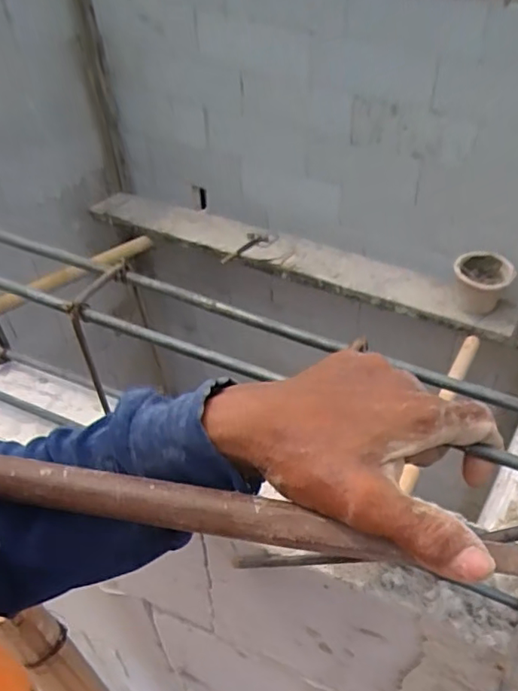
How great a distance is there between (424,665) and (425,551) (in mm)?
235

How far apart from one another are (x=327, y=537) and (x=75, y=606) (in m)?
0.647

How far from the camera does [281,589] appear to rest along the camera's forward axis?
41.8cm

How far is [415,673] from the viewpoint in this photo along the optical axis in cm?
38.3

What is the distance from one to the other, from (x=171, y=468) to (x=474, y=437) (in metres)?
0.156

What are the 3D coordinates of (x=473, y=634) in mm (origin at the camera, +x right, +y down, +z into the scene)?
(147, 199, 330)

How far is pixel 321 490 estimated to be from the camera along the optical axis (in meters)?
0.233

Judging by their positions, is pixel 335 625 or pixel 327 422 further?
pixel 335 625

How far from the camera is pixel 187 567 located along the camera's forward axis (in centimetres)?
47.1

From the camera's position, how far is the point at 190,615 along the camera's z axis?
0.545 metres

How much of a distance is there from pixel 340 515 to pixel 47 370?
0.421 metres

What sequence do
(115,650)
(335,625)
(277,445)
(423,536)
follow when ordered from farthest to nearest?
(115,650) > (335,625) > (277,445) > (423,536)

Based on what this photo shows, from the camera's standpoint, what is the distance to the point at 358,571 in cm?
37.5

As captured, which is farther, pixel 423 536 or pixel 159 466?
pixel 159 466

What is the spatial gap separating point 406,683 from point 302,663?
11.8 centimetres

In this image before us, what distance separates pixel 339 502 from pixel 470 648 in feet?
0.686

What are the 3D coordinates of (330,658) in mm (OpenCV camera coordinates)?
(62, 287, 448)

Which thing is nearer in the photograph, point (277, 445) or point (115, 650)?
point (277, 445)

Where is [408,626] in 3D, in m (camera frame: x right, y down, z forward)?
(0.108, 0.206, 0.359)

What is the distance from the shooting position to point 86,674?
2.007 feet

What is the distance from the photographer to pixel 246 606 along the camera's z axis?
0.471m

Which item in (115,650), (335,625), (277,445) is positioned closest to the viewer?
(277,445)

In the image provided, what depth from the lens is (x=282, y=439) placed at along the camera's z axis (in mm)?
250
